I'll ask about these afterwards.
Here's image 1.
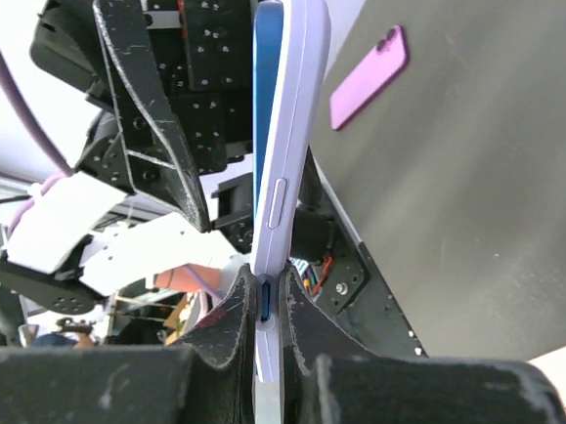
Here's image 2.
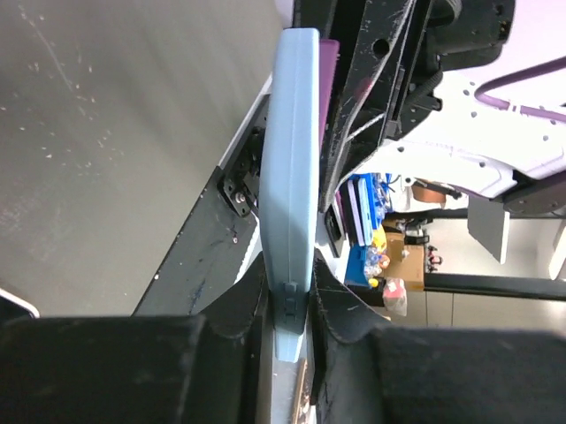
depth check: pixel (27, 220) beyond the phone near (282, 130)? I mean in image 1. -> yes
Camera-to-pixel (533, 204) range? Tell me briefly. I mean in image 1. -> Depth: 27.6 cm.
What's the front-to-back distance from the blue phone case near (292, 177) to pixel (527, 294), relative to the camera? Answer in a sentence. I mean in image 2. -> Pixel (527, 294) is 386.0 cm farther back.
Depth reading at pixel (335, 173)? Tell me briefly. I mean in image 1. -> Close to 53.2 cm.
